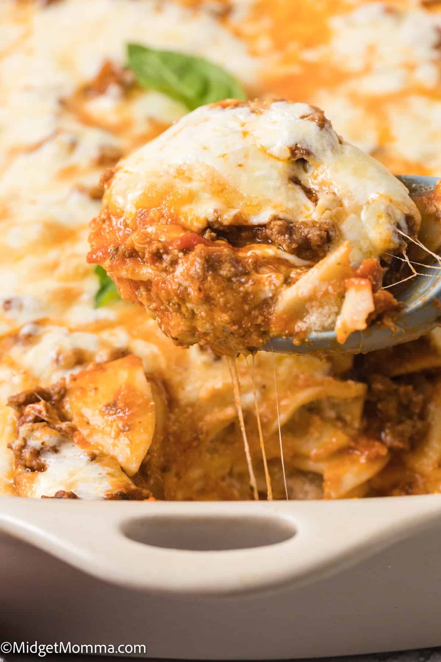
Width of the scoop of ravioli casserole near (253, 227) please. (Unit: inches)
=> Around 3.8 in
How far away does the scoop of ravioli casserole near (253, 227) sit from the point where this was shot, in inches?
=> Around 13.8 in
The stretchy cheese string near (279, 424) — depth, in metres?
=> Around 0.384 m
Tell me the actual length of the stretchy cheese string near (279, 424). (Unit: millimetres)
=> Around 53 mm
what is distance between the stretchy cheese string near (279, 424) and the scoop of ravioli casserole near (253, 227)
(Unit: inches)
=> Around 2.8 in
